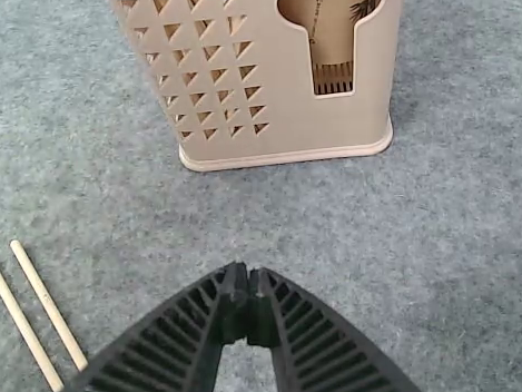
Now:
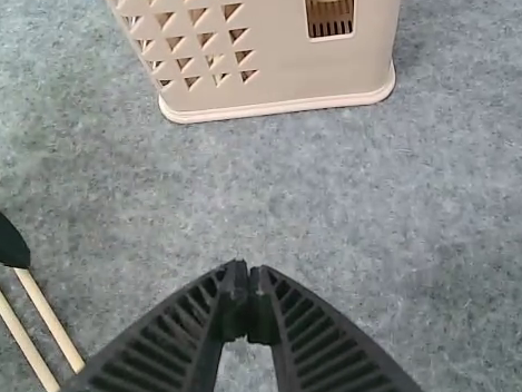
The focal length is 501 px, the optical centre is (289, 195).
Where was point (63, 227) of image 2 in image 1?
[88, 263]
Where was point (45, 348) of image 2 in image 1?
[66, 374]
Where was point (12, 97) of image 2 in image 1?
[47, 148]
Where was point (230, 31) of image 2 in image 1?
[246, 89]
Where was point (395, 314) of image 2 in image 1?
[395, 344]
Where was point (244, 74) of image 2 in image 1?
[256, 126]
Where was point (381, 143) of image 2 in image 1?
[380, 189]
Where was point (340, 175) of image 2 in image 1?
[342, 218]
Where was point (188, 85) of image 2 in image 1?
[206, 136]
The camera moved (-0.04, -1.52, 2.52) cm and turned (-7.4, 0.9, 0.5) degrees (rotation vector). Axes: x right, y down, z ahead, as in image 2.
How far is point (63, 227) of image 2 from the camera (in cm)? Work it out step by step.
Match in image 1: (88, 263)
Lens distortion: small
Corrected for the turn = (88, 263) rotated by (7.4, -0.9, -0.5) degrees = (81, 200)
Disparity in y = 200 - 227 = -27 px
Pixels from centre = 200 - 195 = 5 px
Depth = (focal length * move down - pixels from centre * move ahead) / disparity = (501 * (-1.52) - 5 * 2.52) / (-27) = (-761.52 - 12.6) / (-27) = -774.12 / (-27) = 28.7 cm
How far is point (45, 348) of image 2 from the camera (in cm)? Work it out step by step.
Match in image 1: (66, 374)
Lens distortion: small
Corrected for the turn = (66, 374) rotated by (7.4, -0.9, -0.5) degrees = (66, 307)
Disparity in y = 307 - 348 = -41 px
Pixels from centre = 307 - 195 = 112 px
Depth = (focal length * move down - pixels from centre * move ahead) / disparity = (501 * (-1.52) - 112 * 2.52) / (-41) = (-761.52 - 282.24) / (-41) = -1043.76 / (-41) = 25.5 cm
